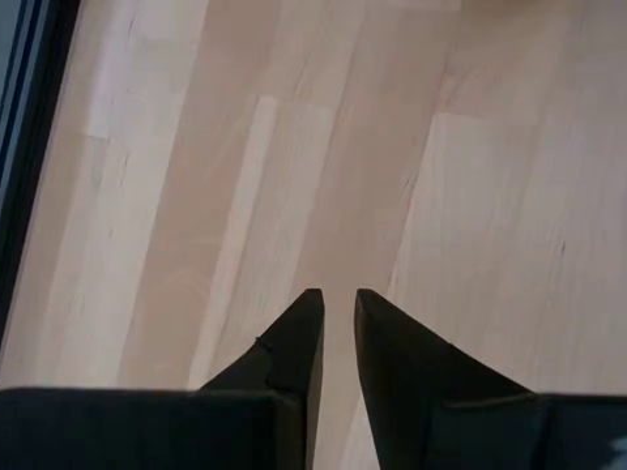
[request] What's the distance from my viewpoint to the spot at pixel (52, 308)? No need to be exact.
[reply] It's about 27 cm away.
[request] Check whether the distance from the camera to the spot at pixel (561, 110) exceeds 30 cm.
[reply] nope
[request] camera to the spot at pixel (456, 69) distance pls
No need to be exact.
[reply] 21 cm from the camera.
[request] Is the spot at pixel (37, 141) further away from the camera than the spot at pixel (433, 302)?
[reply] yep
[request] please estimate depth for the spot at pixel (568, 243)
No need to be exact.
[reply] Looks like 19 cm.
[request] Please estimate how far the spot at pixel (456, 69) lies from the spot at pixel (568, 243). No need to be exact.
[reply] roughly 10 cm
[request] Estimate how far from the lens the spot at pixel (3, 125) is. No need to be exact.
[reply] That's 27 cm.
